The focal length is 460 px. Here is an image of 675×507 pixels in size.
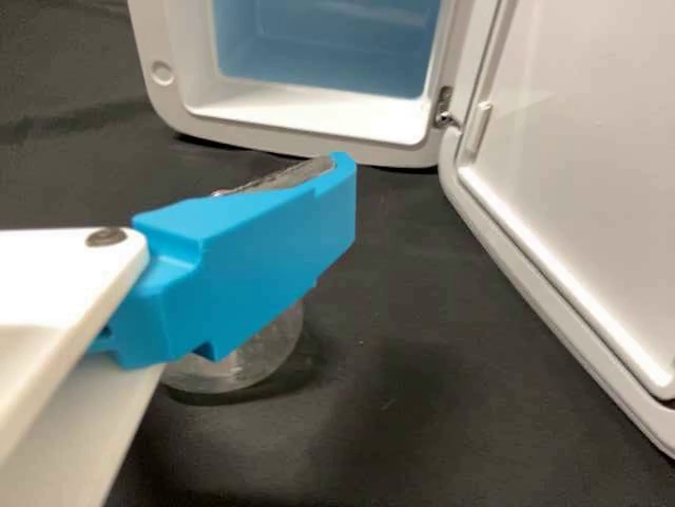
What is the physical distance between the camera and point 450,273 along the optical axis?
1.039 feet

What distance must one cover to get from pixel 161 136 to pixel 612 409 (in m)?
0.411

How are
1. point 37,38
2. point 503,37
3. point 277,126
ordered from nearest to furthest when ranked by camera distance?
point 503,37
point 277,126
point 37,38

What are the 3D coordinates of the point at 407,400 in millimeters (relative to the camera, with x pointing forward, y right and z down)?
(241, 39, 76)

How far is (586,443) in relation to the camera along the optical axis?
0.229 metres

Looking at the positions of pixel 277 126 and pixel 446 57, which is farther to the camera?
pixel 277 126

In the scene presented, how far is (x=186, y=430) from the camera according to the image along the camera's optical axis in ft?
0.730

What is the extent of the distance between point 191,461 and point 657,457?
22.2 cm

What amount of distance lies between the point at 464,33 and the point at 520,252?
16.3 cm

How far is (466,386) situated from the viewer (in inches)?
9.83

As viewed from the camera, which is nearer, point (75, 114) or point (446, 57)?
point (446, 57)

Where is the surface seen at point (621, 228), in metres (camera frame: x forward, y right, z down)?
(0.229, 0.142, -0.013)

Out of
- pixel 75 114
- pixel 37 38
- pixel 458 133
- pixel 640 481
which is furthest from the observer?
pixel 37 38

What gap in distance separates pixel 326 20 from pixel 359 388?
0.462m

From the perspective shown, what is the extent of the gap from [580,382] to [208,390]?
0.200 m

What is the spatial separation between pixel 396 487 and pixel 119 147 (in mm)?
365

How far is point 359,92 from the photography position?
46.6 centimetres

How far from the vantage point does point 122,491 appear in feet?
0.658

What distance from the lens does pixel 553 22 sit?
0.837 feet

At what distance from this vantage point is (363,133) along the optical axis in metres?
0.404

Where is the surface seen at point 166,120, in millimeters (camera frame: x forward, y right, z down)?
(421, -153, -122)

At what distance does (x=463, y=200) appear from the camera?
13.94 inches

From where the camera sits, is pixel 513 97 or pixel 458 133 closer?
pixel 513 97
